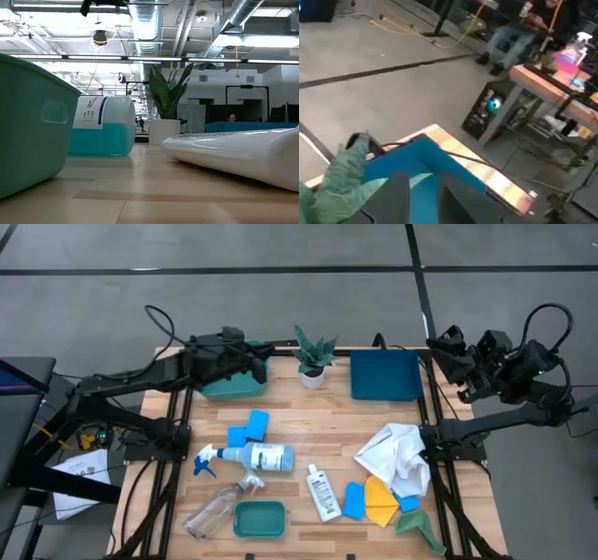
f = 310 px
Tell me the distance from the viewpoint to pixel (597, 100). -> 188 cm
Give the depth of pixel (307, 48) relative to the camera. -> 283 cm
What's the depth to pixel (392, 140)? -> 222 cm
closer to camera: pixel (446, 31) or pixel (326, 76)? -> pixel (326, 76)
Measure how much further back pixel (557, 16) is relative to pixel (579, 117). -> 232 cm
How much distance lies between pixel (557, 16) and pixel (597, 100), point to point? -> 253 cm
